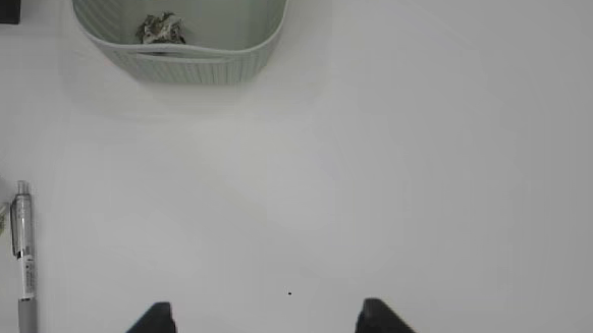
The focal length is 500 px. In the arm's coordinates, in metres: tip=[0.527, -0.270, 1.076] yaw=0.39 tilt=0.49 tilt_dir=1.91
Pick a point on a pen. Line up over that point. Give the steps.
Pen: pixel (20, 206)
Where the gripper would land: (249, 261)
Gap right in the image ≈ -0.183 m
Gap up in the image ≈ 0.046 m
Image right, in the arm's axes = (cos(yaw), sin(yaw)) = (cos(0.39), sin(0.39)) = (0.925, 0.380)
Image up, in the arm's axes = (-sin(yaw), cos(yaw)) = (-0.380, 0.925)
Move = gap right * image right + gap up * image up = -0.183 * (0.925, 0.380) + 0.046 * (-0.380, 0.925) = (-0.187, -0.027) m
Target = tip + move = (0.527, -0.270) + (-0.187, -0.027) = (0.340, -0.297) m
Distance to move = sqrt((-0.187)^2 + (-0.027)^2) = 0.189 m
Lined up already (within 0.02 m)? 0.189 >= 0.02, so no
